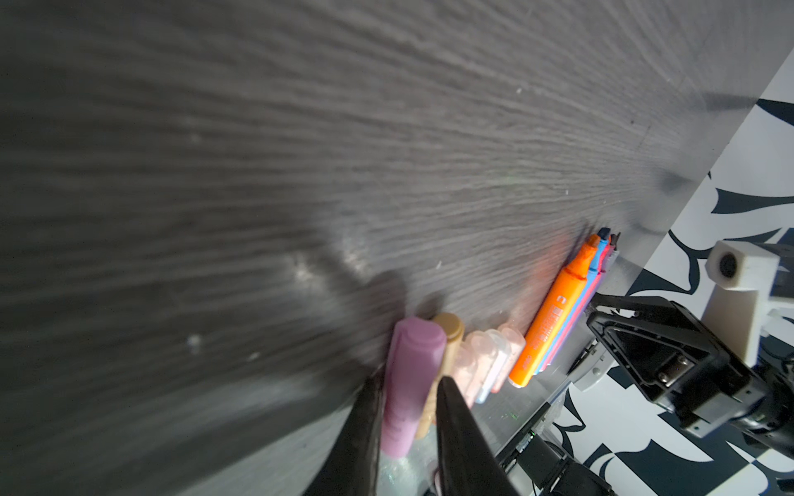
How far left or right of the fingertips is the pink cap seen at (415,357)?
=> right 0.3 cm
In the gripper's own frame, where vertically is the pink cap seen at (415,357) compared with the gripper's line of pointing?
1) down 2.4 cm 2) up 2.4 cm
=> 2
